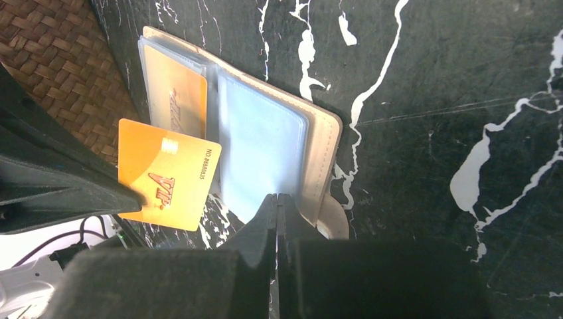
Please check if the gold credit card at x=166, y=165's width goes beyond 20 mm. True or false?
true

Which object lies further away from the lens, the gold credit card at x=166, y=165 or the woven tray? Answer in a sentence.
That's the woven tray.

